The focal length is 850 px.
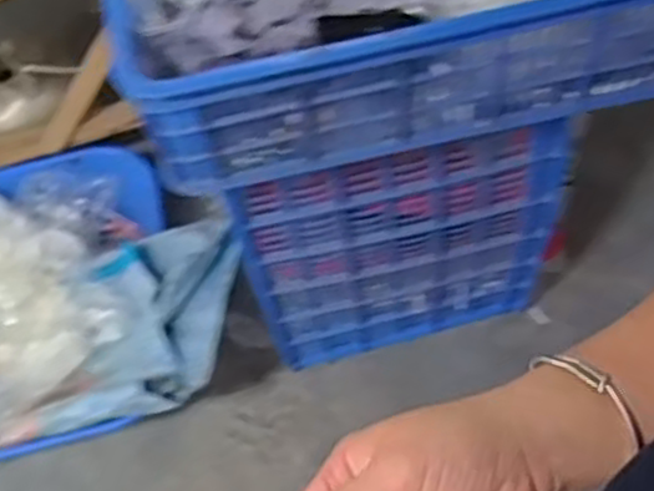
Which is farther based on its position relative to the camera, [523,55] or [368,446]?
[523,55]

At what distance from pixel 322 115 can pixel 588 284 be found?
74.8cm

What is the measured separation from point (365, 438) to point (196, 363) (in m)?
0.861

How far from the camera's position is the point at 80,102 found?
1449 millimetres

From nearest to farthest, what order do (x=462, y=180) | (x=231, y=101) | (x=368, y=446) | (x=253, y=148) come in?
(x=368, y=446) < (x=231, y=101) < (x=253, y=148) < (x=462, y=180)

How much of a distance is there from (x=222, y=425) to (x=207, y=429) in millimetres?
27

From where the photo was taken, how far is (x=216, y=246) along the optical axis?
1192mm

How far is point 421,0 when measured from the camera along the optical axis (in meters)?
0.780

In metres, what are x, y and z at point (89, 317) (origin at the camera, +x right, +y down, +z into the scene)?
(-0.356, 0.105, 1.281)

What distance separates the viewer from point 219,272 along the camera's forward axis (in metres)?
1.216

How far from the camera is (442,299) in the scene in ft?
4.211

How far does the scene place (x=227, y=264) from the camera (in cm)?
121.3

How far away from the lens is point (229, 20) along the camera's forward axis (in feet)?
2.493

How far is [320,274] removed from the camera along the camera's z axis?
113.7 centimetres

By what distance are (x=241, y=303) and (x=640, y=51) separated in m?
0.730

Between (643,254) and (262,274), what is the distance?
65.9 cm

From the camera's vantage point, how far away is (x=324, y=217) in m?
1.014

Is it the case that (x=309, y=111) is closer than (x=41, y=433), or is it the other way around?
(x=309, y=111)

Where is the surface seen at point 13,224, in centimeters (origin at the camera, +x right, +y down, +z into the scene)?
(-52.3, -3.4, 140.0)

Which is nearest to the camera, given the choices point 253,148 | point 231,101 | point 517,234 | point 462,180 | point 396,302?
point 231,101

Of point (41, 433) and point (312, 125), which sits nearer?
point (312, 125)

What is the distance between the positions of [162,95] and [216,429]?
78.1cm

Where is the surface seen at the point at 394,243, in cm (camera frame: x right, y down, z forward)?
(8.6, -0.5, 111.1)
